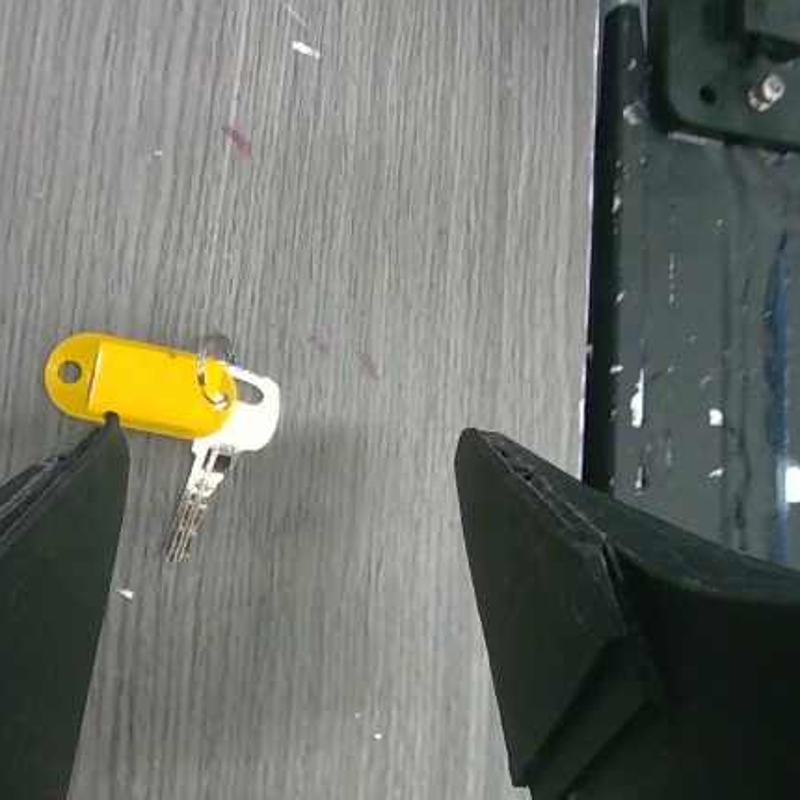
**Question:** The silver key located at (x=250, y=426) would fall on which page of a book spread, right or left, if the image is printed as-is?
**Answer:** Left

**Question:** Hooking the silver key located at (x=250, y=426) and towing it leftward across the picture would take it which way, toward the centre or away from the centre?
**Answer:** Away from the centre

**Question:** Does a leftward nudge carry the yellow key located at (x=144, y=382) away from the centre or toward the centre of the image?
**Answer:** Away from the centre

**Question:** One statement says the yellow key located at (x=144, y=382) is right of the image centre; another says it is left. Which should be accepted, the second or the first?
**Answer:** The second

